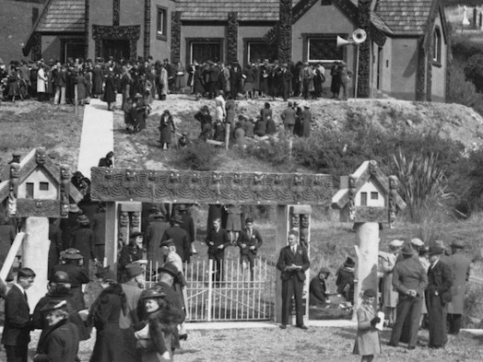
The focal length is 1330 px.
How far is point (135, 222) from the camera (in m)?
22.047
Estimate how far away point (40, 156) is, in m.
21.266
